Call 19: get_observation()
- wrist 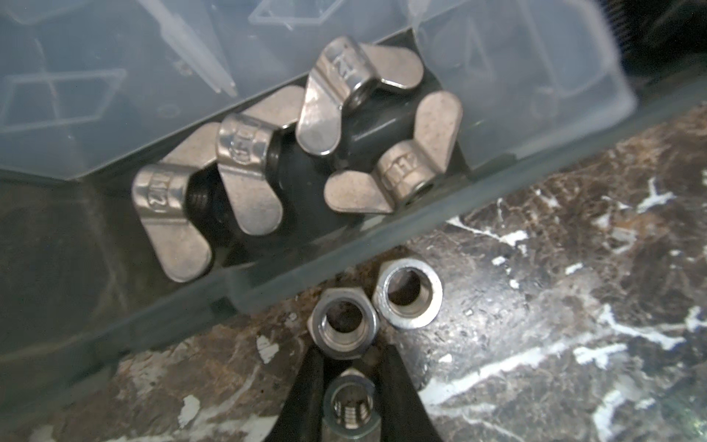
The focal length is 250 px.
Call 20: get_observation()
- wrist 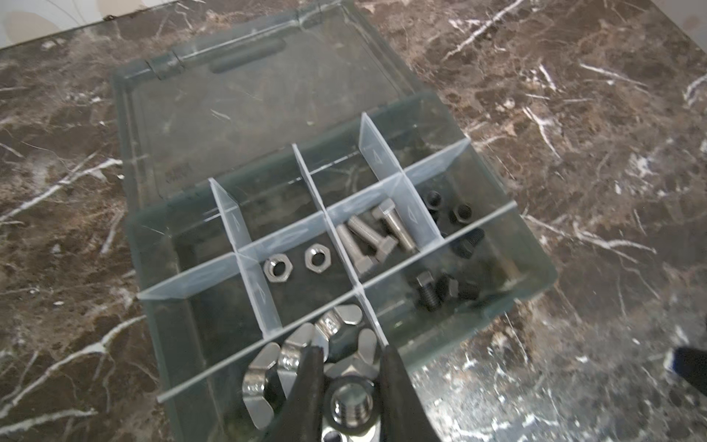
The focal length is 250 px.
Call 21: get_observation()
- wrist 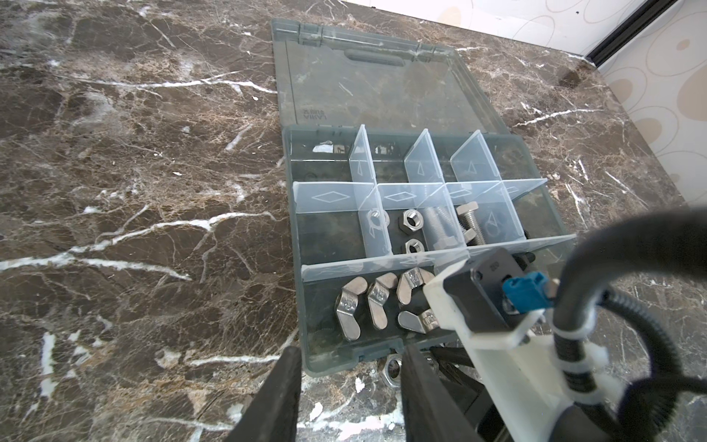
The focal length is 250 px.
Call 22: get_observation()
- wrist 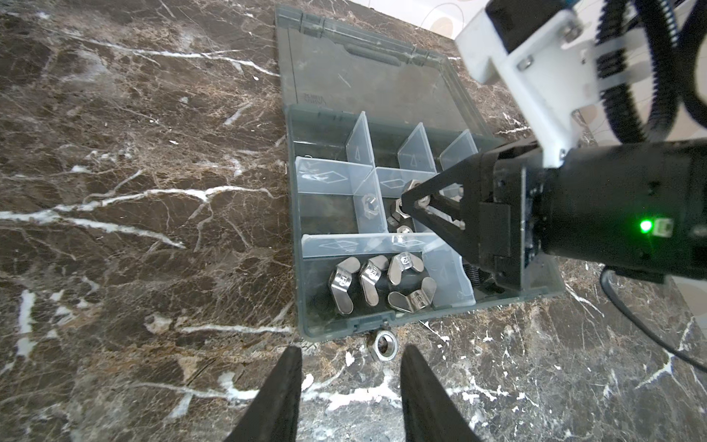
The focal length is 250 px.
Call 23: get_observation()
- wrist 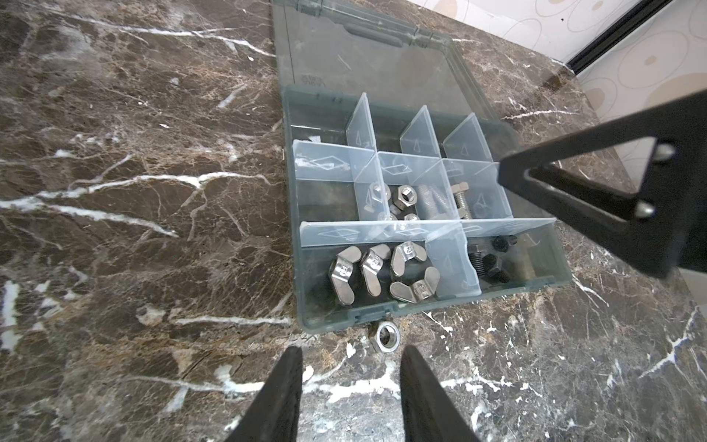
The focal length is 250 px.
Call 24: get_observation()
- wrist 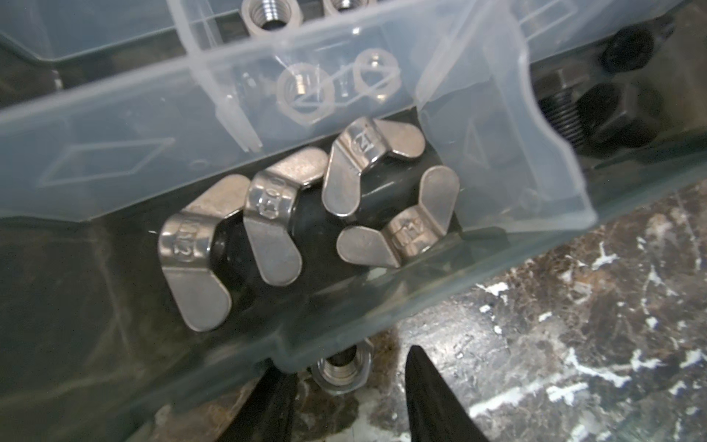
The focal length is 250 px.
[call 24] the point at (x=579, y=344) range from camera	4.6 inches.
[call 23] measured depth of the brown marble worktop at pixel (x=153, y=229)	7.6 inches.
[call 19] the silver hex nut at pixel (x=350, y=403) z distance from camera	3.6 inches.
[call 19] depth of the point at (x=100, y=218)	3.9 inches.
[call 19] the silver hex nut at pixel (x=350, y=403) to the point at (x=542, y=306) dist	3.3 inches.
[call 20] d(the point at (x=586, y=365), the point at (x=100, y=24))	25.9 inches.
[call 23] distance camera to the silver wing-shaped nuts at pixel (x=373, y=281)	8.7 inches.
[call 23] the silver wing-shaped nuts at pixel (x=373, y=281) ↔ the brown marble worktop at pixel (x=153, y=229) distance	7.1 inches.
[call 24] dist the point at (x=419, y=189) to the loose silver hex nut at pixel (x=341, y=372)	3.0 inches.
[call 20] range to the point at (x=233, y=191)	9.0 inches.
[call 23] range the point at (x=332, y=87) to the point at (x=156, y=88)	7.1 inches.
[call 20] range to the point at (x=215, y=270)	7.8 inches.
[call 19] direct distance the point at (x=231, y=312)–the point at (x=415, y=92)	3.6 inches.
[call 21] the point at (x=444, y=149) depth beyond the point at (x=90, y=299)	4.8 inches.
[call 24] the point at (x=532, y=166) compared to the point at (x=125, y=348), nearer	The point at (x=532, y=166).
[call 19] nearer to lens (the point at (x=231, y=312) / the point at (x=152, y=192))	The point at (x=231, y=312).
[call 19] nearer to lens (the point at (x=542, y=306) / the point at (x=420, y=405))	The point at (x=420, y=405).
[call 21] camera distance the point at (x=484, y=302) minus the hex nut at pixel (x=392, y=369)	-3.9 inches.
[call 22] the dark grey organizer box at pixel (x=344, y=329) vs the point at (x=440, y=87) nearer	The dark grey organizer box at pixel (x=344, y=329).
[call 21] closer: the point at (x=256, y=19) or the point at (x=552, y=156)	The point at (x=256, y=19).
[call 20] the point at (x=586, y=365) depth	8.9 inches.
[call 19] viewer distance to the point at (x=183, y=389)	3.9 inches.
